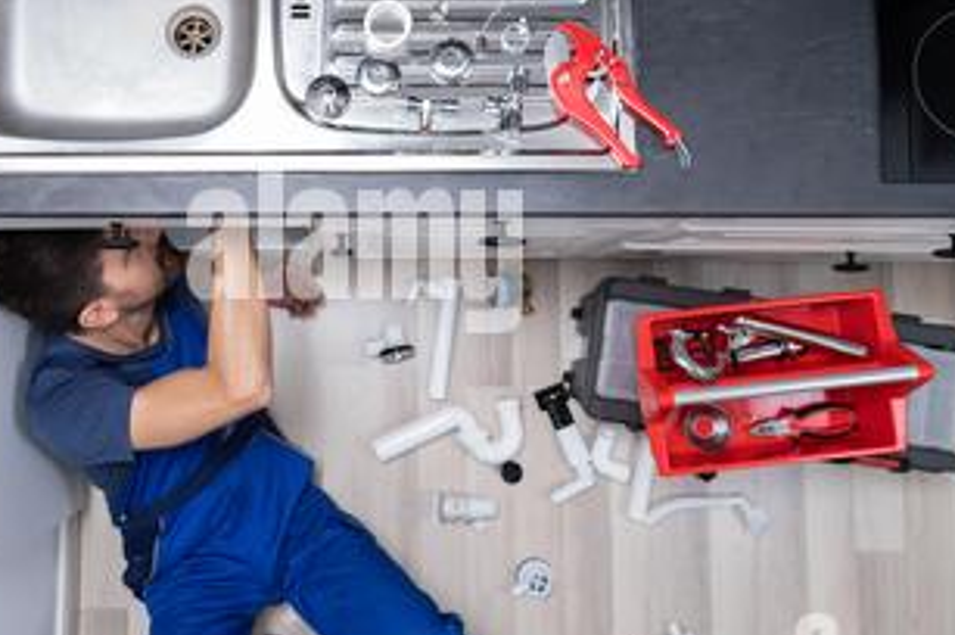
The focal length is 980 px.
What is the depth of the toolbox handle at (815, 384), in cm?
119.7
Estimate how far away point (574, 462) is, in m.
1.741
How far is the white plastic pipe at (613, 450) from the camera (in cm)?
174.5
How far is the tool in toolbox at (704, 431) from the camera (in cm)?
132.1
